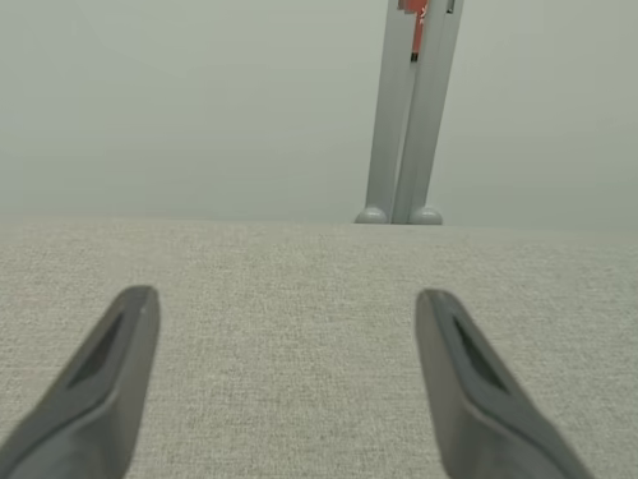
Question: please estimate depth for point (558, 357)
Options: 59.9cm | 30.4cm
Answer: 30.4cm

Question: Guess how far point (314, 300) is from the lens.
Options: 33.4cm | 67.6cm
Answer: 33.4cm

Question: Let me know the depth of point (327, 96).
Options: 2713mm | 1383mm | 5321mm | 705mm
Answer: 705mm

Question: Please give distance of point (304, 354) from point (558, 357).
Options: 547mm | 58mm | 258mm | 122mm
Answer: 122mm

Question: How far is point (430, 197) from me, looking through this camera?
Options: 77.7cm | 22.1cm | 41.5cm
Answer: 77.7cm

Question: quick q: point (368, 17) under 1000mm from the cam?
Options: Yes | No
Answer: Yes

